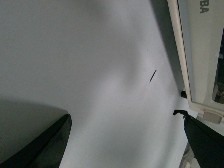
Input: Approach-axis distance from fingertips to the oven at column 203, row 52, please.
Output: ~0.073 m
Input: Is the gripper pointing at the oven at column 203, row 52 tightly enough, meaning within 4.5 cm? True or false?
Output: false
